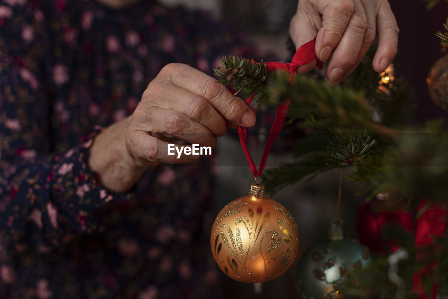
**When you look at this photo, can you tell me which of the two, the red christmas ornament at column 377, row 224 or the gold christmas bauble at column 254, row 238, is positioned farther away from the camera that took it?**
the red christmas ornament

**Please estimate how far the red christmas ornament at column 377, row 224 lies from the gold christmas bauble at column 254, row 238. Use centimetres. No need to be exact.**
18 cm

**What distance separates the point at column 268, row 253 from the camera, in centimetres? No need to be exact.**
27 cm

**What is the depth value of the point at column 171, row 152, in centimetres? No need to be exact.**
29 cm

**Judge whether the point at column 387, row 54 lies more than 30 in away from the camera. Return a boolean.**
false

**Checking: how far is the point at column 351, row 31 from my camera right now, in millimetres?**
293 mm

